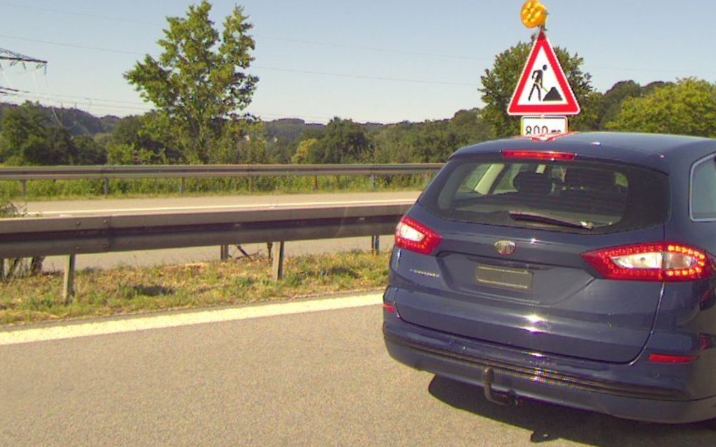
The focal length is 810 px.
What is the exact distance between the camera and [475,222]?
399cm

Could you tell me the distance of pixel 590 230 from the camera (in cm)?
374

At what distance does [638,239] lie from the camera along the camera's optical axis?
371 centimetres

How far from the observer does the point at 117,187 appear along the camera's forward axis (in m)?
19.9

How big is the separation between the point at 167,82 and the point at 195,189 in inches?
344

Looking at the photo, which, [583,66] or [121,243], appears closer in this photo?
[121,243]

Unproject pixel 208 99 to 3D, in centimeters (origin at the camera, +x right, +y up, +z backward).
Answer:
(-513, 408, -2725)

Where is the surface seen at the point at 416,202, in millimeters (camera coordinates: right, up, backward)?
(298, 105, -4255)

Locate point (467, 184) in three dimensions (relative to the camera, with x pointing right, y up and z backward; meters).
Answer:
(0.70, 0.24, -5.27)

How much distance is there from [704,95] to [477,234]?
46.3 meters

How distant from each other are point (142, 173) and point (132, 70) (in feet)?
17.5

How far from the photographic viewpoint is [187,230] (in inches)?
272

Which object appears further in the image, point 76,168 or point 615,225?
point 76,168

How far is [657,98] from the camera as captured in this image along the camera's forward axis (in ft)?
154

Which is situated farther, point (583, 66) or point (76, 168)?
point (583, 66)

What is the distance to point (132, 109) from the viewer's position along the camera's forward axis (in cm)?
2772

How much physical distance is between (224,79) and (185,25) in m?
2.31

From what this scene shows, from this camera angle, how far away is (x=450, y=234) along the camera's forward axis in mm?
4039

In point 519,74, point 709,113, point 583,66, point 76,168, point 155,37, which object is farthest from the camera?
point 709,113

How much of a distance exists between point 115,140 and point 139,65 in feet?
10.3

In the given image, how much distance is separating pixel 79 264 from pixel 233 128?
16.2 metres

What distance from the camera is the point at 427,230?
415 cm

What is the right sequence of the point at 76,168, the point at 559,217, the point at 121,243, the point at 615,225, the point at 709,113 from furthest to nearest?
the point at 709,113
the point at 76,168
the point at 121,243
the point at 559,217
the point at 615,225
